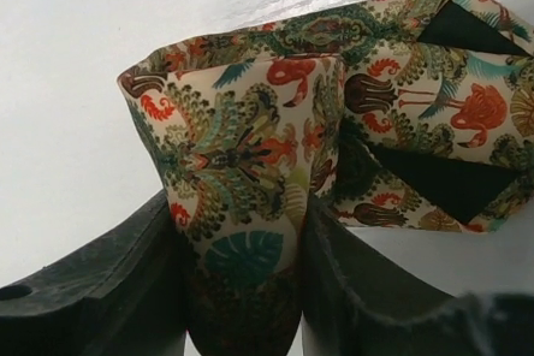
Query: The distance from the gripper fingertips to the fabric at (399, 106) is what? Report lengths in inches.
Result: 2.2
